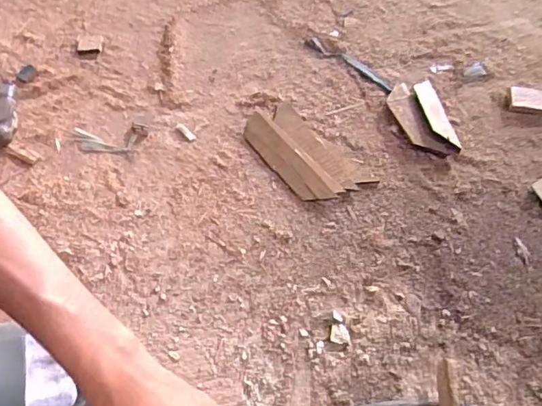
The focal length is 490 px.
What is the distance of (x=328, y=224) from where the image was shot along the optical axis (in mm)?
589

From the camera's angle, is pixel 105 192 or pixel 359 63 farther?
pixel 359 63

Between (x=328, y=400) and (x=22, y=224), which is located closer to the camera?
(x=22, y=224)

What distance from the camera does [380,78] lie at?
0.714 m

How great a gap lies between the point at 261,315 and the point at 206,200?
0.541 ft

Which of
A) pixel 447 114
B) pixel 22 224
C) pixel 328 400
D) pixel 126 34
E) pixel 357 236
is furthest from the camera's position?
pixel 126 34

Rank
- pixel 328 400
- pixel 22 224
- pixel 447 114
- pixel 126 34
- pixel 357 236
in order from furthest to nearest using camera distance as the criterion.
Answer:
pixel 126 34 > pixel 447 114 > pixel 357 236 > pixel 328 400 > pixel 22 224

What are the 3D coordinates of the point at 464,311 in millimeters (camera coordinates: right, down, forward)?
(206, 116, 524)

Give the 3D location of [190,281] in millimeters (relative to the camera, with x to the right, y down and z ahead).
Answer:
(-90, 88, 552)

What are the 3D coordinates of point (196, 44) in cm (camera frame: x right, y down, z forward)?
(-11.8, -25.0, 77.3)

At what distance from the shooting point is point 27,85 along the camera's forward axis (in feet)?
2.364

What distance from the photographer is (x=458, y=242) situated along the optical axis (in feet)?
1.878

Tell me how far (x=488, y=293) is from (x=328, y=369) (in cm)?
19.6

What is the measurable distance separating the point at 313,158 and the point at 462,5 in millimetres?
398

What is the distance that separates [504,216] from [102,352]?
477mm

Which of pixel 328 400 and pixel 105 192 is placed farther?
pixel 105 192

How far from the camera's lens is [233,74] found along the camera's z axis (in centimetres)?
72.5

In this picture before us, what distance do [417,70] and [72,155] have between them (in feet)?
1.643

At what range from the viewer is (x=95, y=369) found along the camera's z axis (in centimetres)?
35.0

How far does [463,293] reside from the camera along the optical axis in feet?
1.762

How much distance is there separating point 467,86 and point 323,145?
0.768 ft

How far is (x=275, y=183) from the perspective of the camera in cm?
62.5

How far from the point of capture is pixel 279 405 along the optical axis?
48.2cm
